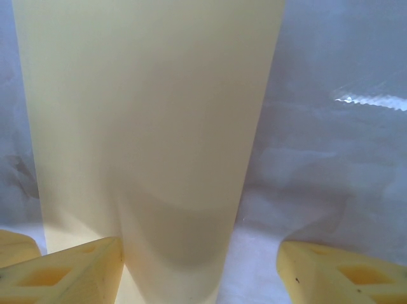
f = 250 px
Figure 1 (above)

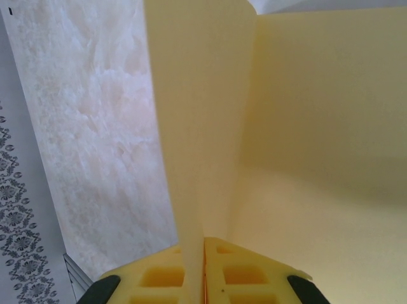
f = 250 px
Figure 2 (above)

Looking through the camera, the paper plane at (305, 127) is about 4.2 inches away.
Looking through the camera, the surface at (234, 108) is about 4.8 inches away.
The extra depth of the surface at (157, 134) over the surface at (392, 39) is 4.3 inches.
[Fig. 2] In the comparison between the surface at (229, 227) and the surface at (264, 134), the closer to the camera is the surface at (264, 134).
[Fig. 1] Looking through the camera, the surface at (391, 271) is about 2.5 inches away.
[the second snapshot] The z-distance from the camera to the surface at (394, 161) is 3.5 inches.
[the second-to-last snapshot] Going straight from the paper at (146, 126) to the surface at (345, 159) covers 2.5 inches.
